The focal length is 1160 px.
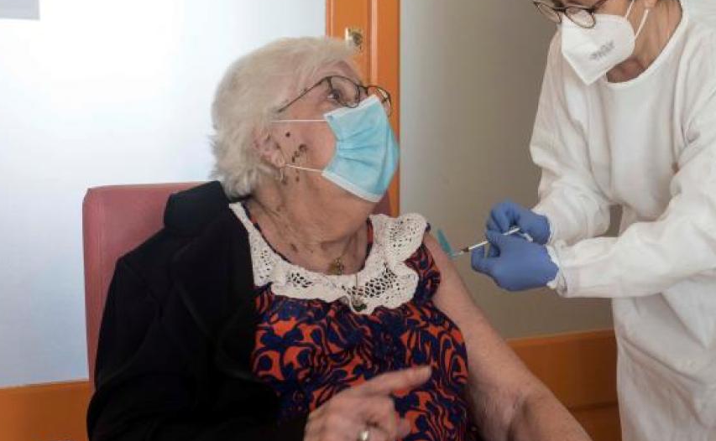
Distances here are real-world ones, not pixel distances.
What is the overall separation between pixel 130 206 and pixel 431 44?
1023 millimetres

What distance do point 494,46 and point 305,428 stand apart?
4.71 ft

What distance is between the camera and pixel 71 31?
87.5 inches

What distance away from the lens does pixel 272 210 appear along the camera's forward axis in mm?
1772

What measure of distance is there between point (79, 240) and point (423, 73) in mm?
835

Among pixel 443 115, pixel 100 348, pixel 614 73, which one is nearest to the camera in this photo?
pixel 100 348

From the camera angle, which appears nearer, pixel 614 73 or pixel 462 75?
pixel 614 73

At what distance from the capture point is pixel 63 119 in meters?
2.23

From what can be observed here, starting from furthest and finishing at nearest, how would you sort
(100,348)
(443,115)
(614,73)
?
(443,115), (614,73), (100,348)

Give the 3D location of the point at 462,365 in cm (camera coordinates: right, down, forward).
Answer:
(16, 22, 175)

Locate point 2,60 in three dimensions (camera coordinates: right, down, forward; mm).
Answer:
(-660, -297, 2177)

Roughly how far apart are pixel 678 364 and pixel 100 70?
3.96ft

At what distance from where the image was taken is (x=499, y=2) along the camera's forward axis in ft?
8.69

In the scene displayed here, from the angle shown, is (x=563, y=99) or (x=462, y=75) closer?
(x=563, y=99)

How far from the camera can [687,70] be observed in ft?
6.08

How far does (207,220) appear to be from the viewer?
1.70 metres

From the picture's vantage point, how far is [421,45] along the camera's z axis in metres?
2.57

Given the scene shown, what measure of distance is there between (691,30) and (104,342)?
1051 mm

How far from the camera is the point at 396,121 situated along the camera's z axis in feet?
8.36

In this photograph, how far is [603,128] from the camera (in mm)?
2033

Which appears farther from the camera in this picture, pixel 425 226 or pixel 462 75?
pixel 462 75

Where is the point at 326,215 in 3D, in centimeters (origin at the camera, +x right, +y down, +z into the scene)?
(-5, -1, 174)

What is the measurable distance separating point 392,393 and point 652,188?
71 centimetres
